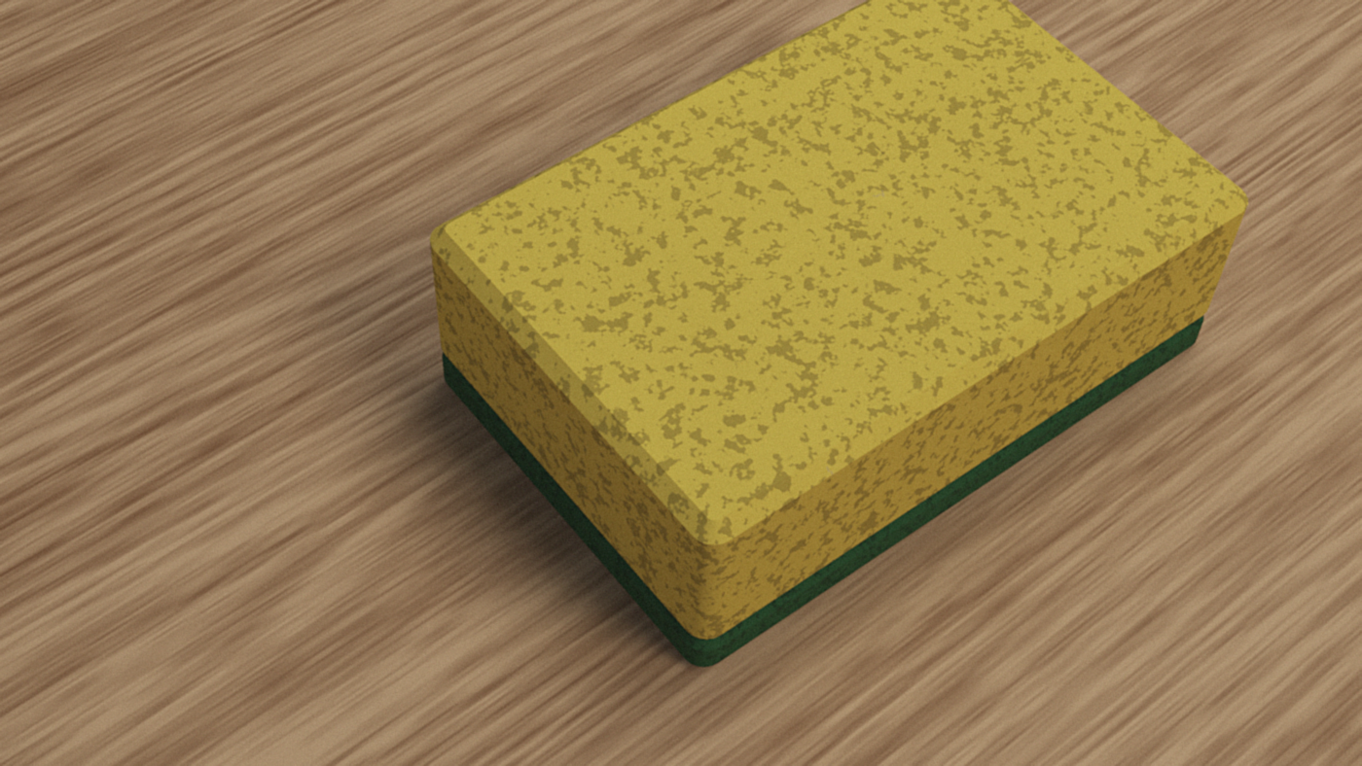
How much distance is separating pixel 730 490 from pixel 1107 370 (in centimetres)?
6.6

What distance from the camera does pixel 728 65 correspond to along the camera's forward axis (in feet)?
1.039

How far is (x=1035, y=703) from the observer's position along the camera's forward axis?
250 millimetres

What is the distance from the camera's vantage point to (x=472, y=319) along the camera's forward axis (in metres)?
0.254

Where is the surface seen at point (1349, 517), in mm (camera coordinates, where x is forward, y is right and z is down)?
(268, 89, 18)

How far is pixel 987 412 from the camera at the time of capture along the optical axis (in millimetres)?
252

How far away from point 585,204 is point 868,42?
0.049 metres

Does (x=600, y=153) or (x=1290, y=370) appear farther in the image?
(x=1290, y=370)

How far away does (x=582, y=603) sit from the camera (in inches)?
10.10

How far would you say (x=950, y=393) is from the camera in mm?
241

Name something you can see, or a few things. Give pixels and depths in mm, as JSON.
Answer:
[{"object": "sponge", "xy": [825, 301], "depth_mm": 247}]

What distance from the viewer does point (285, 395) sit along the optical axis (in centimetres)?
27.5

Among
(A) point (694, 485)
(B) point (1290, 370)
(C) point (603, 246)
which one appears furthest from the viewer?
(B) point (1290, 370)

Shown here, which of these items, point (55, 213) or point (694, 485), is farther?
point (55, 213)

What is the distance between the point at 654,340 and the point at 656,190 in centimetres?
2.5

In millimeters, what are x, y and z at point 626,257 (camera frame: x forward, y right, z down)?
(251, -7, -16)

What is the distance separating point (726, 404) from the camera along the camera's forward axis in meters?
0.237

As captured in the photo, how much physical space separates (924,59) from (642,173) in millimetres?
44
